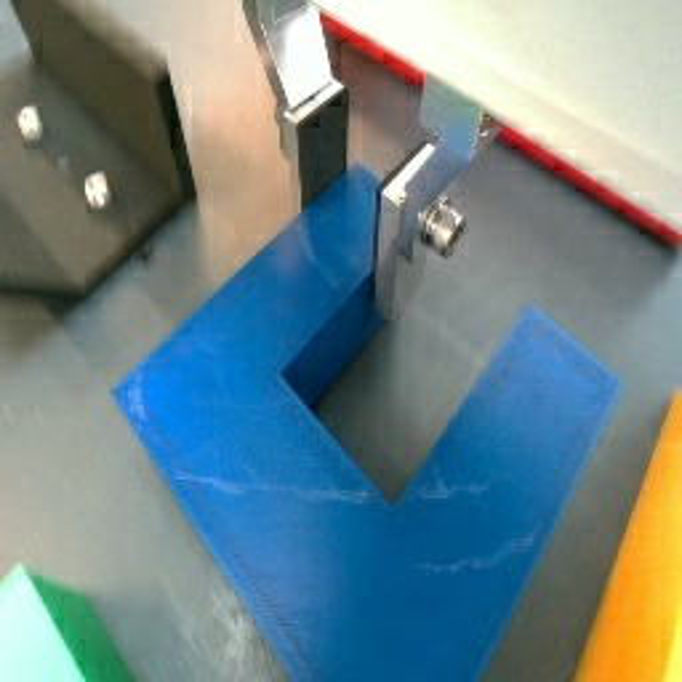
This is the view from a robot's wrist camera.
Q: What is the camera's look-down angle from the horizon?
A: ~58°
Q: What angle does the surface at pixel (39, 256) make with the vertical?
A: ~37°
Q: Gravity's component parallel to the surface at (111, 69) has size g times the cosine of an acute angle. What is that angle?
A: ~2°
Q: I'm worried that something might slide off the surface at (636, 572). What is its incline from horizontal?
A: ~89°
